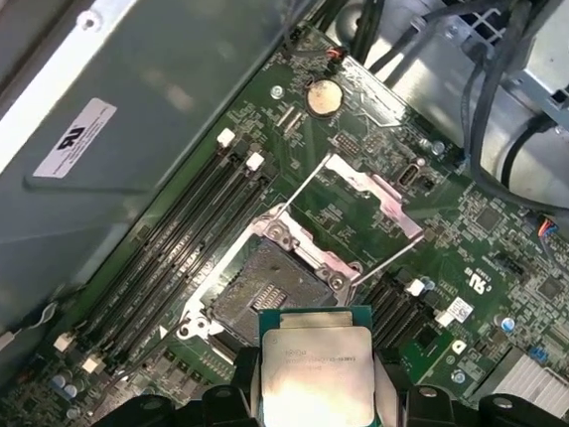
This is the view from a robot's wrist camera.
* **the cpu at pixel (315, 385) camera distance:** 150mm
* **line length the cpu at pixel (315, 385) to the spot at (108, 73):** 128mm
* **viewer distance to the spot at (114, 288):** 235mm
* **dist the spot at (40, 369) to the spot at (114, 288):** 68mm
